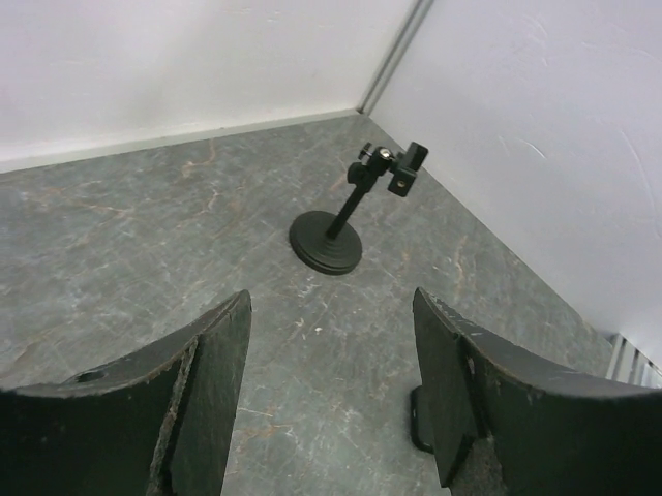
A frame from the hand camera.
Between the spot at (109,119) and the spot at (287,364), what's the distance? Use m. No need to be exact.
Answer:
0.40 meters.
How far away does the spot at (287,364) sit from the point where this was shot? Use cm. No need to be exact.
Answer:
45 centimeters.
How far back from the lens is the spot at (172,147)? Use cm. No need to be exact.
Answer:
59 centimeters.
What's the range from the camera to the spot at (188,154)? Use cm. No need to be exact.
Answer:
60 centimeters.
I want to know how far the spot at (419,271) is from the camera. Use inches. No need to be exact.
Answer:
26 inches.
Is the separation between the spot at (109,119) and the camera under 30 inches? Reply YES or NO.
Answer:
YES.
